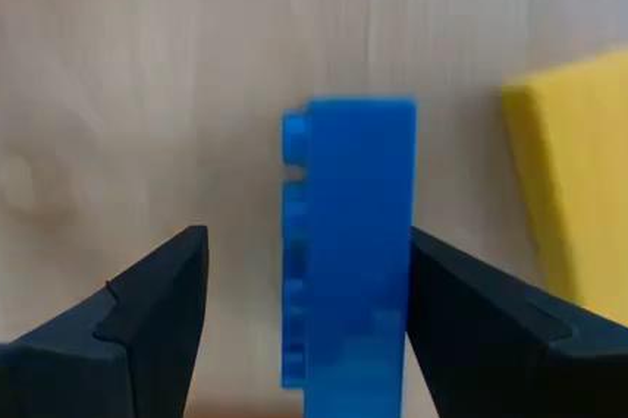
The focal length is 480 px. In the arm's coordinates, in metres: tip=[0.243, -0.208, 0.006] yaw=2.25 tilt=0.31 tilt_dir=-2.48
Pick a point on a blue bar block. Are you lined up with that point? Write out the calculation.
Blue bar block: pixel (349, 266)
Spot straight below the gripper: (291, 247)
Offset right in the image ≈ 0.009 m
Offset up in the image ≈ 0.000 m
Image right, in the arm's axes = (cos(yaw), sin(yaw)) = (cos(2.25), sin(2.25)) = (-0.628, 0.778)
Image up, in the arm's axes = (-sin(yaw), cos(yaw)) = (-0.778, -0.628)
Move = offset right × image right + offset up × image up = 0.009 × (-0.628, 0.778) + 0.000 × (-0.778, -0.628) = (-0.006, 0.007) m
Goal = tip + move = (0.243, -0.208) + (-0.006, 0.007) = (0.237, -0.201) m
Distance to move = √((-0.006)² + 0.007²) = 0.009 m
Lined up (within 0.02 m)? 0.009 < 0.02, so yes
